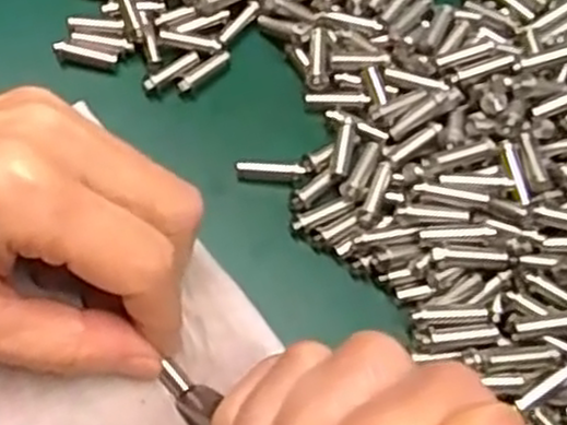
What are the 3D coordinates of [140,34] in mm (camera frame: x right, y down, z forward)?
(-47, -59, 267)

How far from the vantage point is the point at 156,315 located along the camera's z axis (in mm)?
202

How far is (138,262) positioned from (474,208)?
10.5cm

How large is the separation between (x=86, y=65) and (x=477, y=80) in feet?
0.416

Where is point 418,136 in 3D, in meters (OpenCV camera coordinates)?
(0.042, -0.024, 0.260)

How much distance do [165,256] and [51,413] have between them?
0.194 ft

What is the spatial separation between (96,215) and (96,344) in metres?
0.040

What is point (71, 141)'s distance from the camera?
0.630 feet

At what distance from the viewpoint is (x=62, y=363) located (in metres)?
0.205

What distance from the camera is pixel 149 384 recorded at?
8.83 inches

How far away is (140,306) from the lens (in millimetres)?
197

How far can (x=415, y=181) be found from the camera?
0.247 metres

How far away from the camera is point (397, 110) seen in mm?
262

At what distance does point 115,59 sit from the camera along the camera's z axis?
10.53 inches

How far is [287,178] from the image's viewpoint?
25.6 cm

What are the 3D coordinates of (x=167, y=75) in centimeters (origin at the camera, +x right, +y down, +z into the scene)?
(-3.8, -4.4, 26.4)

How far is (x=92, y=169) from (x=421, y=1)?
14.1 centimetres
